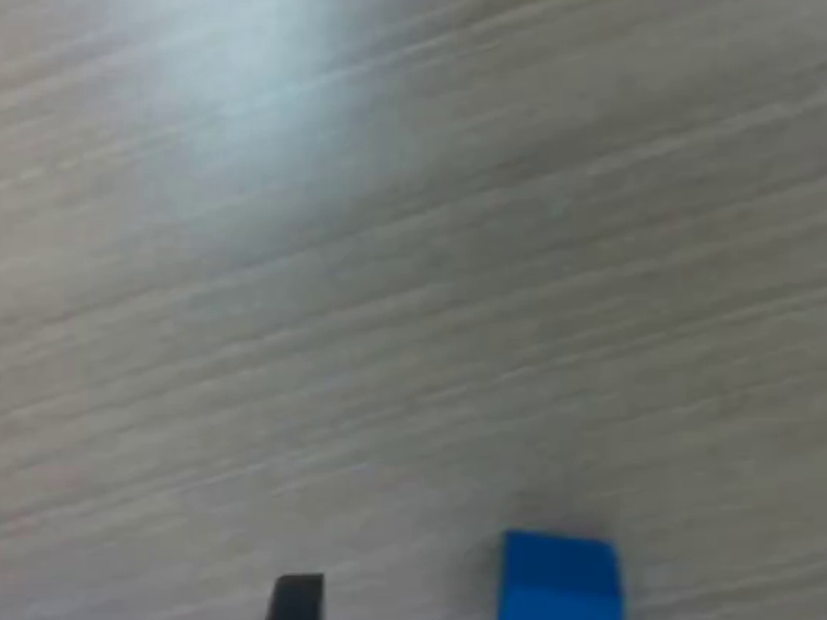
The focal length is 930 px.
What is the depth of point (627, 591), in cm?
22.4
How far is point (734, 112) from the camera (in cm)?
20.3
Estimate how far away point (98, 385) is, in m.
0.23
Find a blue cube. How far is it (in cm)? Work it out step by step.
Location: (561, 582)
Endpoints: (503, 584), (619, 584)
Size in pixels = 619 − 503 = 116 px
Real size ≈ 2.6 cm
Depth = focal length × real size ÷ size in pixels = 930 × 2.6 ÷ 116 = 20.8 cm
